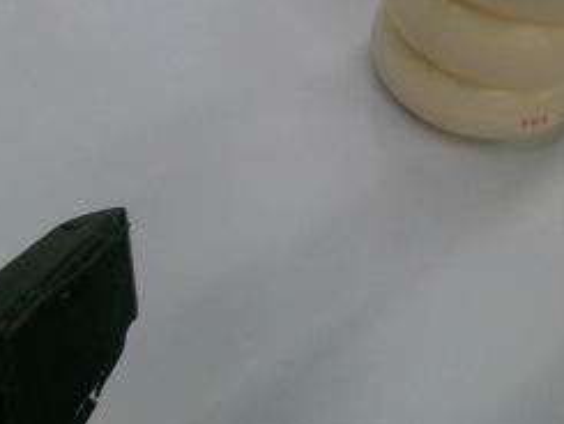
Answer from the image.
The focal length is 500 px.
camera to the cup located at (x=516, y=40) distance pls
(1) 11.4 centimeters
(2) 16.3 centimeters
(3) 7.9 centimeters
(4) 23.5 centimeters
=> (2) 16.3 centimeters
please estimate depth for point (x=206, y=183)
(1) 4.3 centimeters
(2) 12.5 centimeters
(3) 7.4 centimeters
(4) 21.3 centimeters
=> (4) 21.3 centimeters
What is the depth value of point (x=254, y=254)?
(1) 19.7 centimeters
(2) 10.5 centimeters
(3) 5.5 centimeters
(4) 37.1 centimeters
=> (1) 19.7 centimeters
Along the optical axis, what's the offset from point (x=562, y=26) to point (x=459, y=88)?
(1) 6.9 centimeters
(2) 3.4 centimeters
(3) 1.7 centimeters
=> (2) 3.4 centimeters
